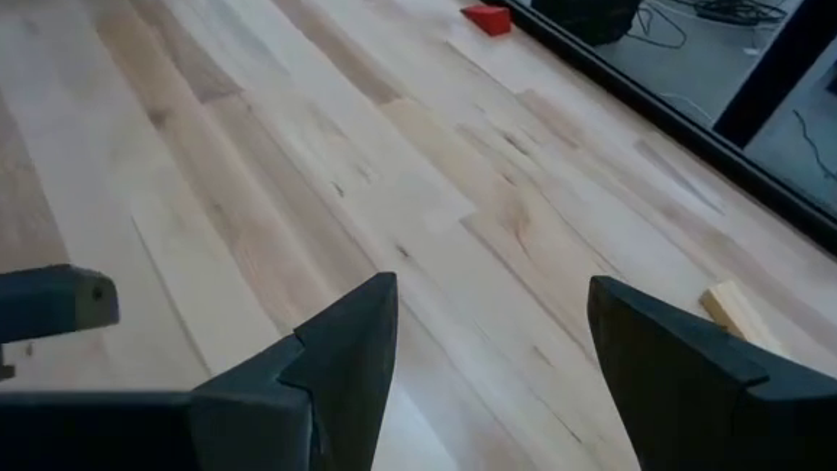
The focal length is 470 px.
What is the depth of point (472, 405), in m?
0.288
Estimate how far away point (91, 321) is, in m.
0.152
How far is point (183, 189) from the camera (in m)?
0.364
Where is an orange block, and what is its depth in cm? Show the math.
Location: (490, 16)
Edges: (469, 20), (510, 20)
Apparent size = 510 - 469 = 41 px
True size: about 4.8 cm
Depth = focal length * true size / apparent size = 470 * 4.8 / 41 = 55.0 cm
